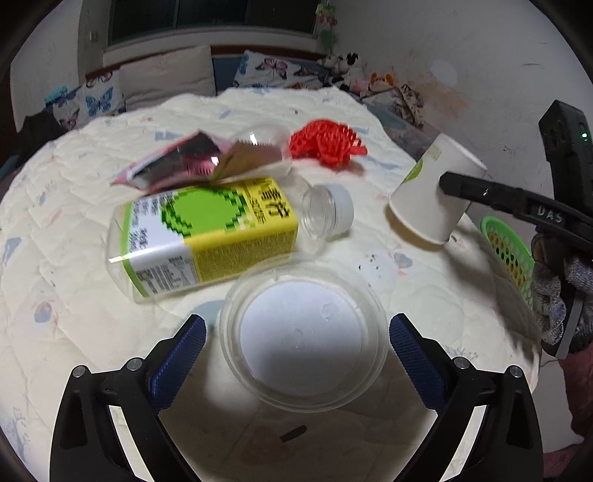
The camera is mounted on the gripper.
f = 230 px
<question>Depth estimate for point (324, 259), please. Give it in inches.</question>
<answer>About 6.7 in from the camera.</answer>
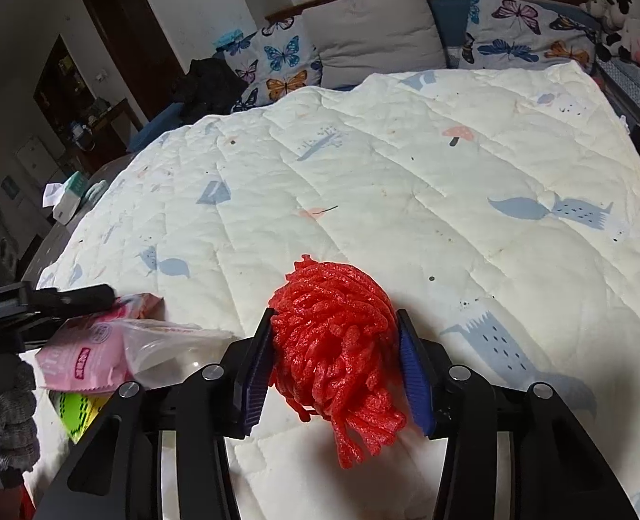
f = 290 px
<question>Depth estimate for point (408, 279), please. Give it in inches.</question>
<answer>About 6.2 in from the camera.</answer>
